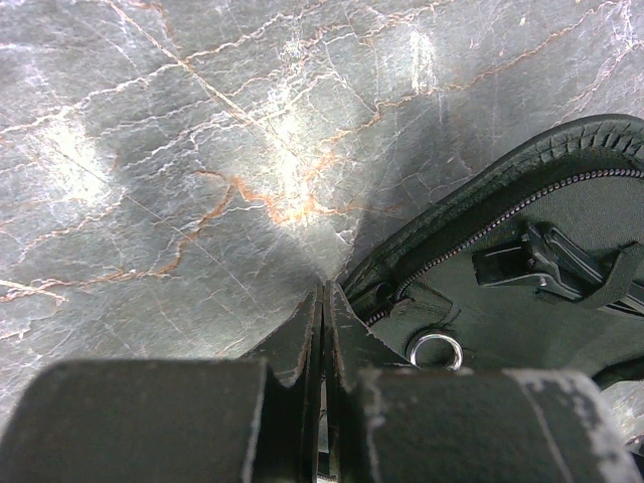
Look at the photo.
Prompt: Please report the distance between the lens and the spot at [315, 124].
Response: 126 mm.

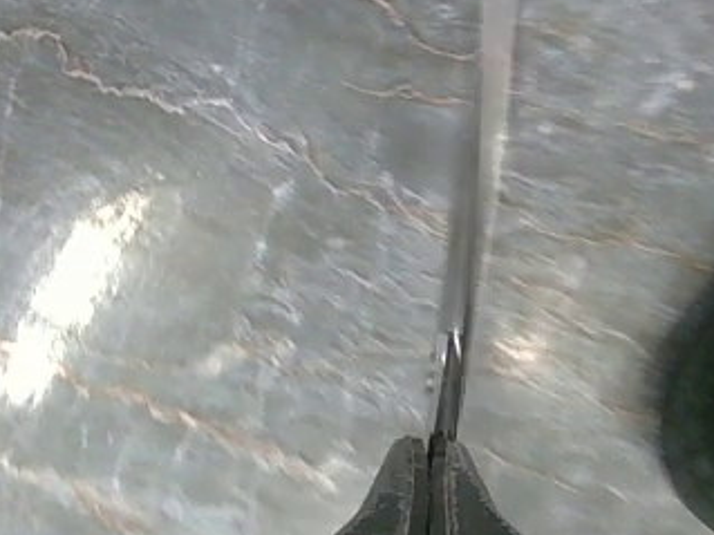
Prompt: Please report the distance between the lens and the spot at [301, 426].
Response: 182 mm.

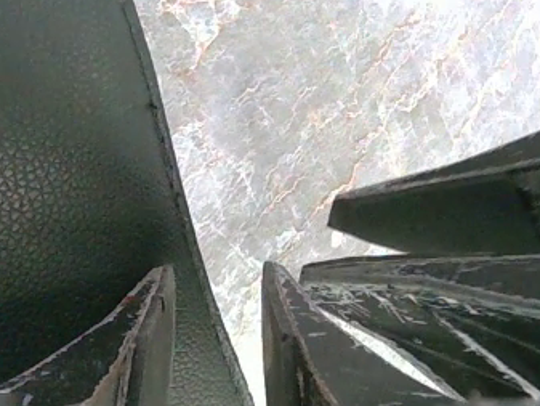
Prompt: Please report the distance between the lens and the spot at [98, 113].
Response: 141 mm.

